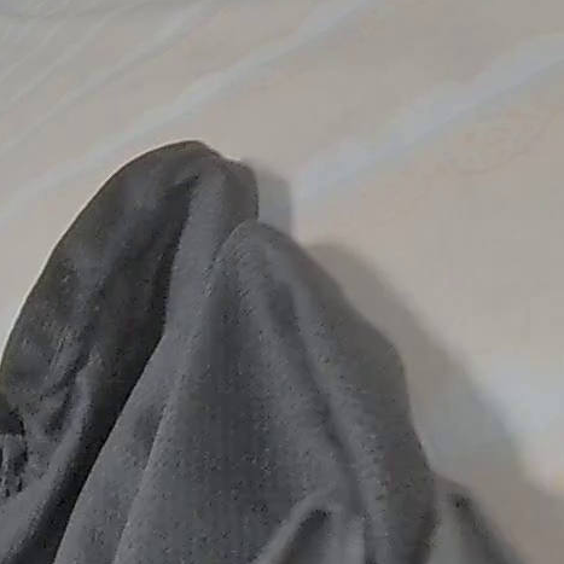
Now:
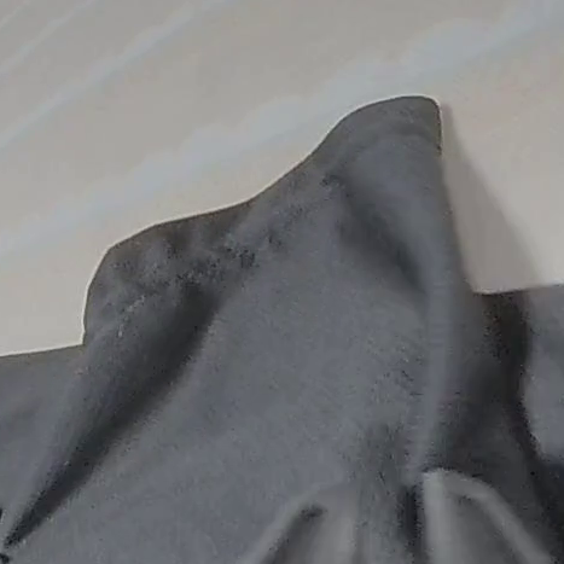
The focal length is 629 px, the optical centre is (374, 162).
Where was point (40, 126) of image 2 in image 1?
out of view
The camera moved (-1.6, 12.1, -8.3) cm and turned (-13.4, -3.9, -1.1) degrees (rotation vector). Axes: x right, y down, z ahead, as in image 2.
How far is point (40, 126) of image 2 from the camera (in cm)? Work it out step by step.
Same point in image 1: out of view, so can't triangulate
Depth ≈ 29.6 cm
